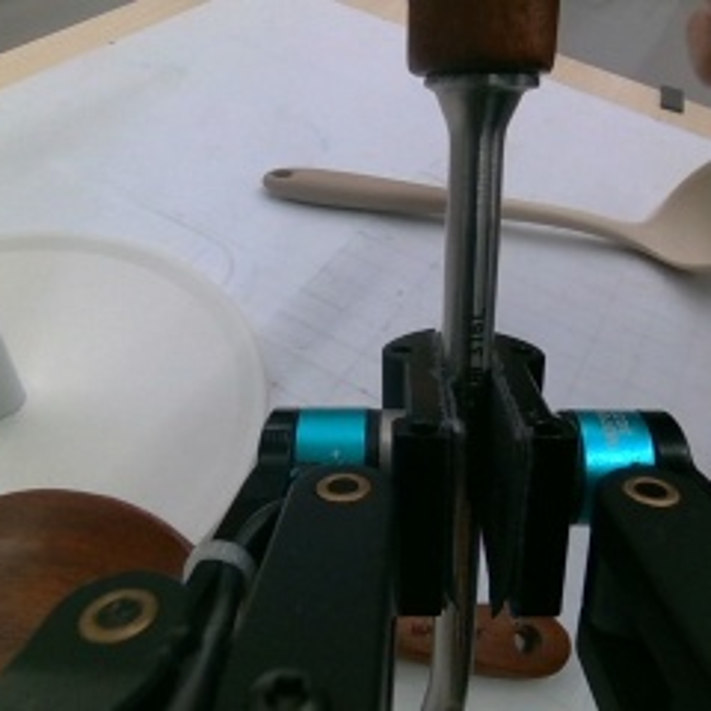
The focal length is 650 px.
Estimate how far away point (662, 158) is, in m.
0.479
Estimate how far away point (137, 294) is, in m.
0.301
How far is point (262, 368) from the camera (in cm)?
28.4
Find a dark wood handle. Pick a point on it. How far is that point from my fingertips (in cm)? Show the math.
Where the fingertips would meet: at (448, 397), depth ≈ 11.4 cm
Dark wood handle: at (469, 37), depth ≈ 8.5 cm
Ahead = object depth − fingertip depth = 8.5 − 11.4 = -2.9 cm
Right of the fingertips ≈ 0.0 cm
Down from the fingertips ≈ -5.0 cm
Total distance = √(ahead² + right² + down²) = √((-2.9)² + 0.0² + (-5.0)²) = 5.8 cm
